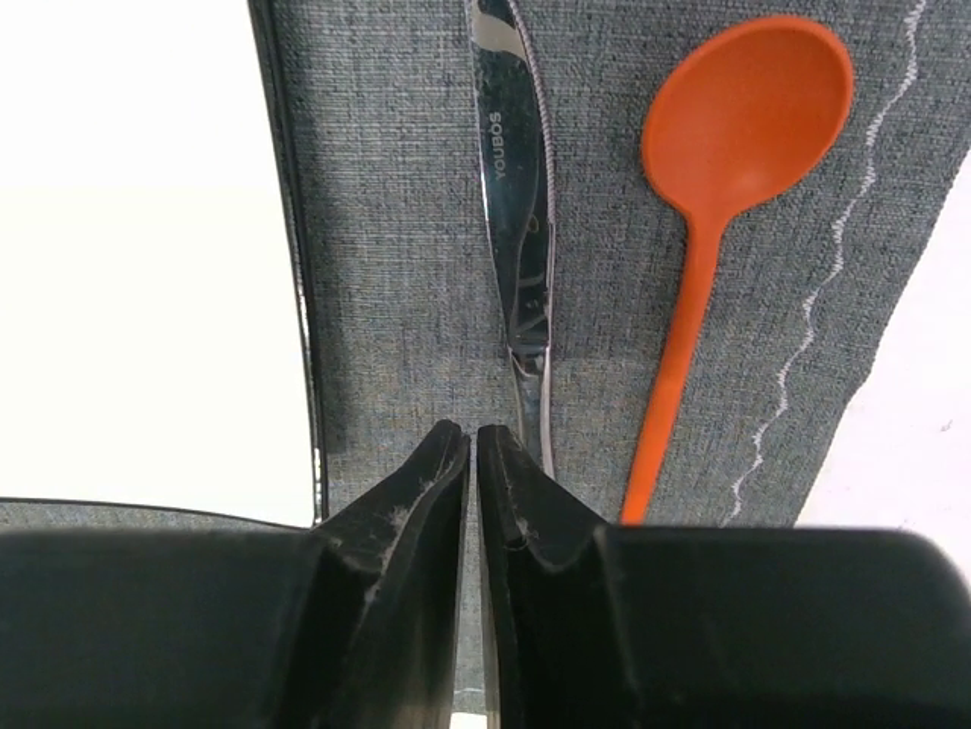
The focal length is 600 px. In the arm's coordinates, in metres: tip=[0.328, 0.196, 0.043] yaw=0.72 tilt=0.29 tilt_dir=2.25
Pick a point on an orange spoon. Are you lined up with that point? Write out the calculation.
Orange spoon: at (753, 107)
Where the gripper would land: (472, 378)
Gap right in the image ~ 0.058 m
Gap up in the image ~ 0.075 m
Image right, in the arm's axes = (cos(yaw), sin(yaw)) = (cos(0.72), sin(0.72)) = (0.752, 0.659)
Image up, in the arm's axes = (-sin(yaw), cos(yaw)) = (-0.659, 0.752)
Move = gap right * image right + gap up * image up = 0.058 * (0.752, 0.659) + 0.075 * (-0.659, 0.752) = (-0.006, 0.095) m
Goal = tip + move = (0.328, 0.196) + (-0.006, 0.095) = (0.322, 0.291) m
Distance to move = sqrt((-0.006)**2 + 0.095**2) = 0.095 m
Lined up (within 0.02 m)? 0.095 >= 0.02, so no
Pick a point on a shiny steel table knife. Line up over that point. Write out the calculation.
Shiny steel table knife: at (513, 128)
Where the gripper would land: (472, 378)
Gap right in the image ~ 0.010 m
Gap up in the image ~ 0.069 m
Image right, in the arm's axes = (cos(yaw), sin(yaw)) = (cos(0.72), sin(0.72)) = (0.752, 0.659)
Image up, in the arm's axes = (-sin(yaw), cos(yaw)) = (-0.659, 0.752)
Move = gap right * image right + gap up * image up = 0.010 * (0.752, 0.659) + 0.069 * (-0.659, 0.752) = (-0.038, 0.058) m
Goal = tip + move = (0.328, 0.196) + (-0.038, 0.058) = (0.290, 0.254) m
Distance to move = sqrt((-0.038)**2 + 0.058**2) = 0.069 m
Already lined up (within 0.02 m)? 0.069 >= 0.02, so no
